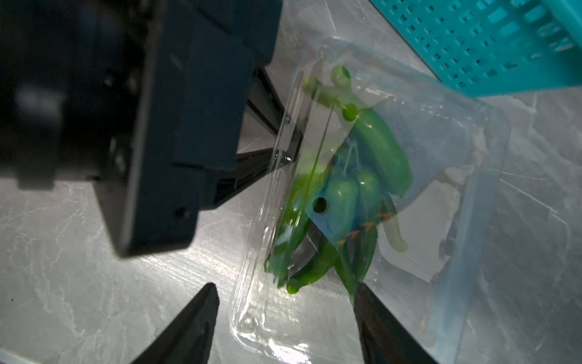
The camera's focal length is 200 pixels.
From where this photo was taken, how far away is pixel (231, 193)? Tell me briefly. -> 9 cm or so.
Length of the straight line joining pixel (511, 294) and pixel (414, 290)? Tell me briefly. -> Straight line: 10 cm.
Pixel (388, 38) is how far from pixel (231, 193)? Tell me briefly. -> My estimate is 21 cm.
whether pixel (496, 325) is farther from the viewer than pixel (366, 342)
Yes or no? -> Yes.
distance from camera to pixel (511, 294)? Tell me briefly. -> It's 20 cm away.
